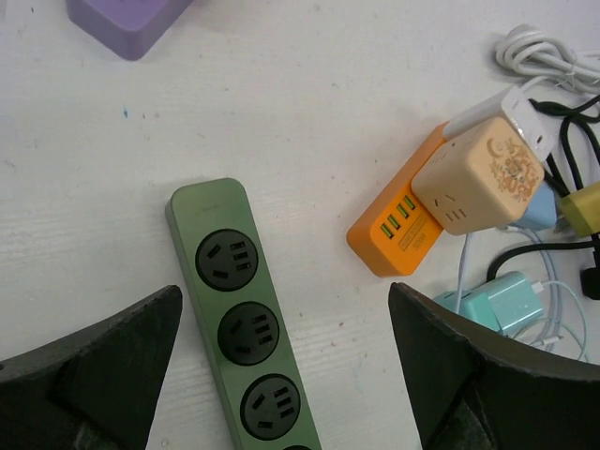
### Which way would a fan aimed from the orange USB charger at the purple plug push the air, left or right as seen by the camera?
left

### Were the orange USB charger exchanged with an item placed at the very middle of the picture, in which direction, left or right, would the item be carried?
right

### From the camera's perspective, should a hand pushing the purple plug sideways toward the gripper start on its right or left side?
left

